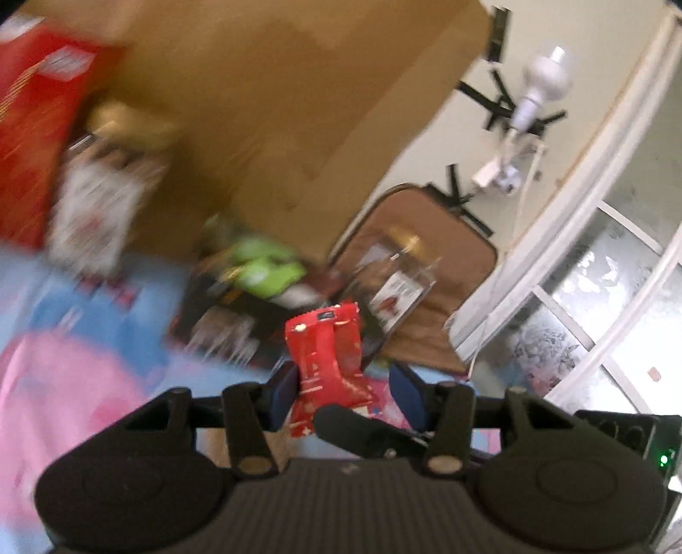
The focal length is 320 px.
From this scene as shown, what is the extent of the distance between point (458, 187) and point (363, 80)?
0.254m

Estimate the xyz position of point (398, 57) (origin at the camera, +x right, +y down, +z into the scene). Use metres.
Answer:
(0.073, -0.287, 0.342)

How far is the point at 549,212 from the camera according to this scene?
628 mm

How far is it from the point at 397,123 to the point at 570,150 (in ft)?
1.598

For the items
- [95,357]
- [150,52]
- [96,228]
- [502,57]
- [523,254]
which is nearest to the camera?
[95,357]

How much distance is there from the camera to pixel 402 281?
0.431m

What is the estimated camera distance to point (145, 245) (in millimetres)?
336

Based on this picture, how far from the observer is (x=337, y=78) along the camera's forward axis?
34.0 cm

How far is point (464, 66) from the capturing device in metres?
0.377

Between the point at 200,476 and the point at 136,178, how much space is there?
0.241m

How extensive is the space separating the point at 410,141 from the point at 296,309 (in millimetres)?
313

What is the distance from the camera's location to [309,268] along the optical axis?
0.378 m

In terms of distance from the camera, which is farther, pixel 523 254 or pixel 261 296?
pixel 523 254

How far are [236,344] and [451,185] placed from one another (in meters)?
0.425

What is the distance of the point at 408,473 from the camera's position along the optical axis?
0.053 meters

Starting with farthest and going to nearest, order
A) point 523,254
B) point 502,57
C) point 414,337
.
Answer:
point 523,254
point 414,337
point 502,57

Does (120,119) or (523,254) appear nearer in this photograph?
(120,119)

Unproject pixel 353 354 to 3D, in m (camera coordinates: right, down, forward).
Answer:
(0.006, 0.039, 0.160)

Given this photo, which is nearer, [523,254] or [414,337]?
[414,337]

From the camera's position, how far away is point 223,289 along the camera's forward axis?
233 millimetres

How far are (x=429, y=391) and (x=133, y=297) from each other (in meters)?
0.269

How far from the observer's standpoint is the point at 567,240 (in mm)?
613

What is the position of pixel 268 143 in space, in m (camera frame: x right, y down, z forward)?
(-0.089, -0.166, 0.367)
